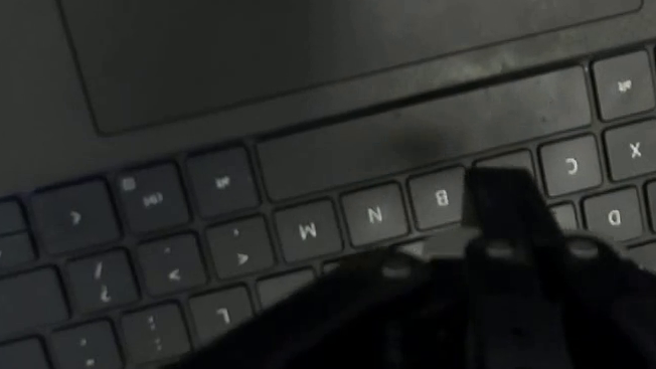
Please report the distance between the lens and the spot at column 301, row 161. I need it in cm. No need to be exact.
~20 centimetres
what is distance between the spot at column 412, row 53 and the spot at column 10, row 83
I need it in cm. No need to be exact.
~10 centimetres
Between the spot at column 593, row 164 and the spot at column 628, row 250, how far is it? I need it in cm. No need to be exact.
~3 centimetres
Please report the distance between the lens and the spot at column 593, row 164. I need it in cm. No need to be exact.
~20 centimetres
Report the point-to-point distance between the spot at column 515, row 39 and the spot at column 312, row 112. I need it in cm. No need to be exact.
~6 centimetres
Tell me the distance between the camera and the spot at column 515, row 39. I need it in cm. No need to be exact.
~19 centimetres
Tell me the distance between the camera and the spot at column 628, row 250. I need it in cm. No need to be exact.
~21 centimetres
